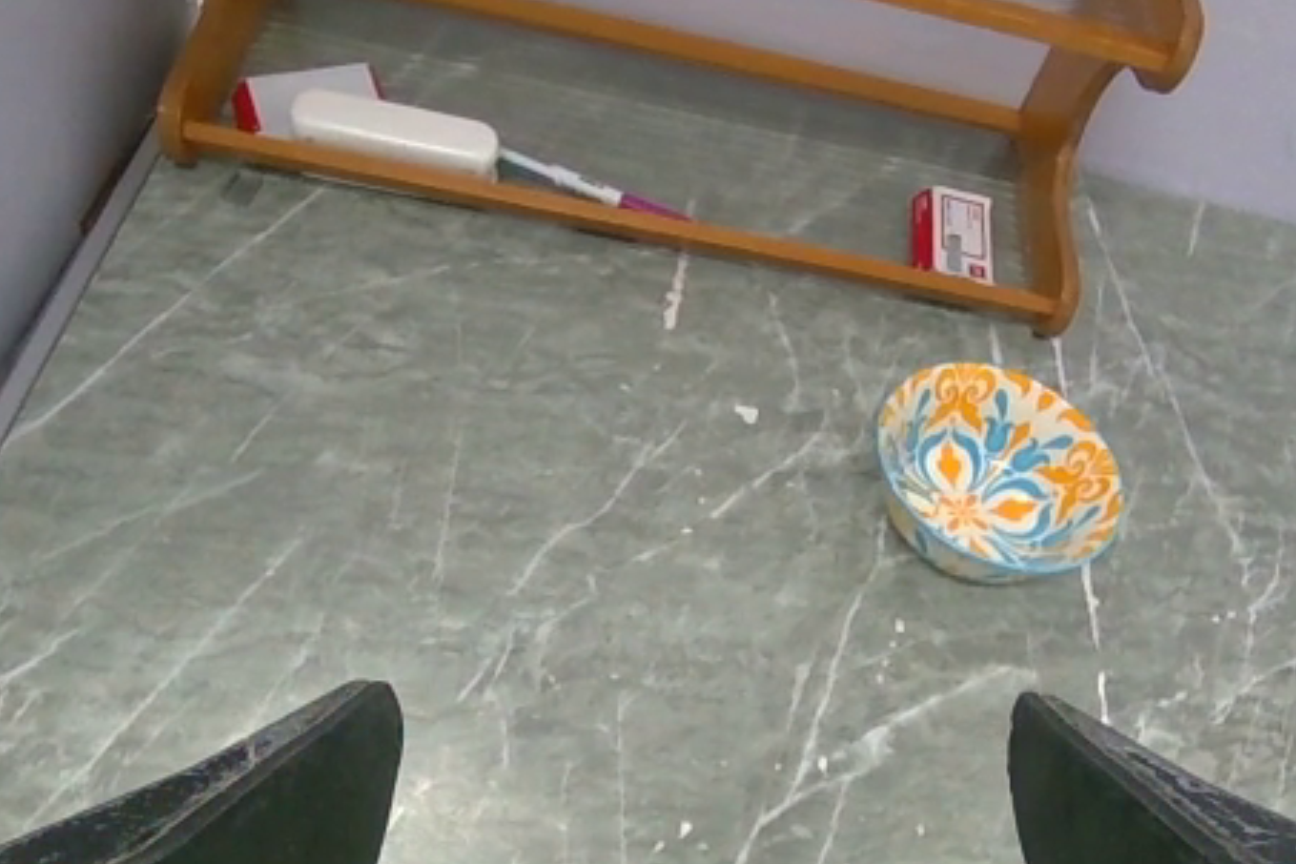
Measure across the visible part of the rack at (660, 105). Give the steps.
Actual span ≈ 50.4 cm
Edge pixels: (161, 105), (1094, 105)
Span in the image = 1094 - 161 = 933 px
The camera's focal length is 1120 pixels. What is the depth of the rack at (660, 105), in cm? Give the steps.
Distance = focal length × actual span / span in the image = 1120 × 50.4 / 933 = 60.5 cm
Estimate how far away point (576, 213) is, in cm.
59.3
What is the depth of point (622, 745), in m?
0.46
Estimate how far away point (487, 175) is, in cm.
58.7
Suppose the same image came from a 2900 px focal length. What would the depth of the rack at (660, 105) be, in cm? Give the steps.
Distance = focal length × actual span / span in the image = 2900 × 50.4 / 933 = 156.7 cm
